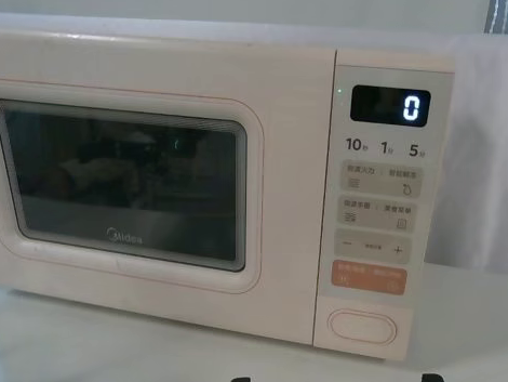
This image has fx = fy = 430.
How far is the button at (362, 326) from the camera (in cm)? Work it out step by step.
Real size ≈ 5.8 cm
Edge pixels: (328, 320), (396, 332)
Apparent size = sqrt((396 - 328)^2 + (332 - 320)^2) = 69 px
Distance = focal length * real size / apparent size = 430 * 5.8 / 69 = 36.1 cm
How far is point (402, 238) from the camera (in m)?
0.323
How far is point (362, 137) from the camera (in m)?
0.302
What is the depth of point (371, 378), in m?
0.365
